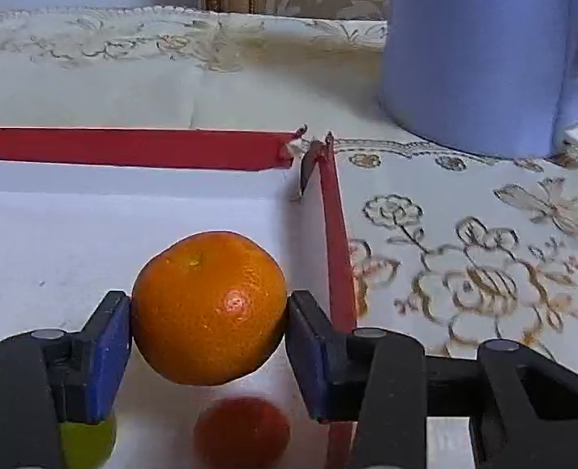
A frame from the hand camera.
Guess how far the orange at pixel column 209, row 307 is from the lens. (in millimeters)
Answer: Approx. 125 millimeters
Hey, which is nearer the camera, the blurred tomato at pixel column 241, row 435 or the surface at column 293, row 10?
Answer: The blurred tomato at pixel column 241, row 435
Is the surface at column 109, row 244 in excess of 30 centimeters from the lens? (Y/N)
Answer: N
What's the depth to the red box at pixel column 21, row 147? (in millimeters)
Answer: Approx. 272 millimeters
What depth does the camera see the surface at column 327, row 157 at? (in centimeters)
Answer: Approx. 26.0 centimeters
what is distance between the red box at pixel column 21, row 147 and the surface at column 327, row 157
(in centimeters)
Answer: Approx. 14.7 centimeters
